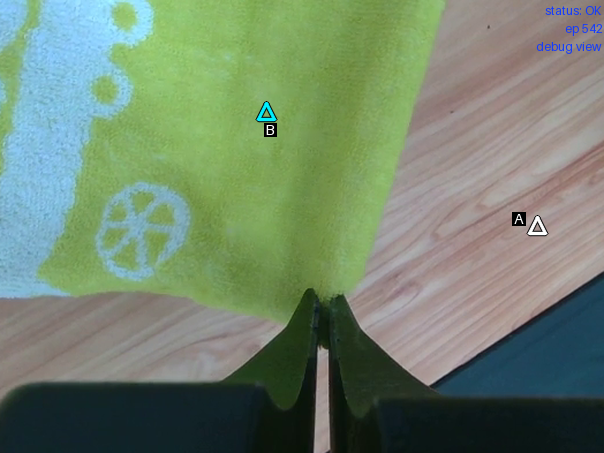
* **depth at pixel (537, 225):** 20.7 cm
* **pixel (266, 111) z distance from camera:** 14.9 cm
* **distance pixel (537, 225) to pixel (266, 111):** 14.1 cm
